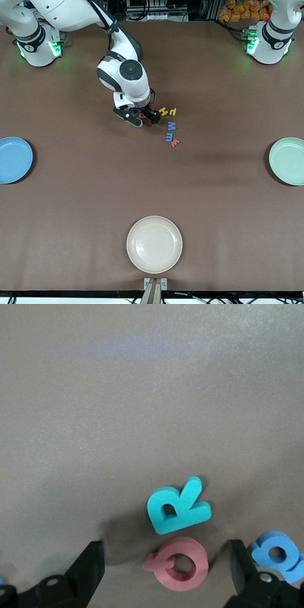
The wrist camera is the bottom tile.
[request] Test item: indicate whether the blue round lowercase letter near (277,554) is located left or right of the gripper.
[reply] Right.
